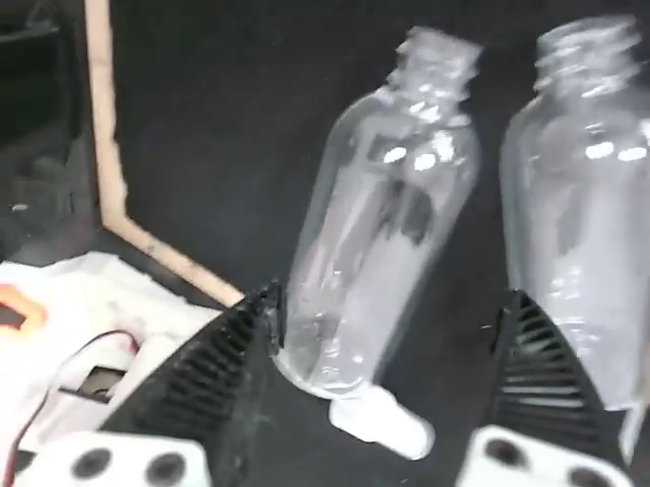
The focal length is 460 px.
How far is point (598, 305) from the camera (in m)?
0.14
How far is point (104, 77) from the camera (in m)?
0.14
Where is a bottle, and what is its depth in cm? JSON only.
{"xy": [396, 180], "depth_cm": 14.8}
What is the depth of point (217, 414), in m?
0.09
